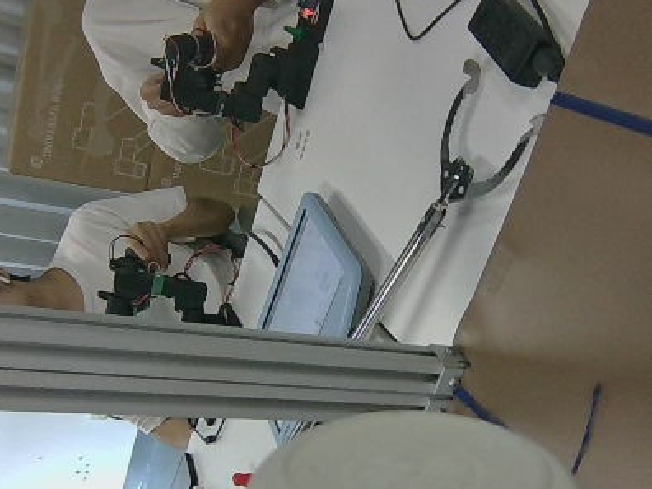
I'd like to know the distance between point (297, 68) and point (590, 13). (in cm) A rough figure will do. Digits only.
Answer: 64
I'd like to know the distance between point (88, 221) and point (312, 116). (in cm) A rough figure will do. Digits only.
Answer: 62
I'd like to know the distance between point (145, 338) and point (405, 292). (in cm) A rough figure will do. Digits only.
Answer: 41
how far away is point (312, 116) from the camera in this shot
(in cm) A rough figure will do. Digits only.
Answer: 113
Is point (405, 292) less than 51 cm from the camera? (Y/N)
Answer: N.
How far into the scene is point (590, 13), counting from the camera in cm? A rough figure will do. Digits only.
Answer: 56
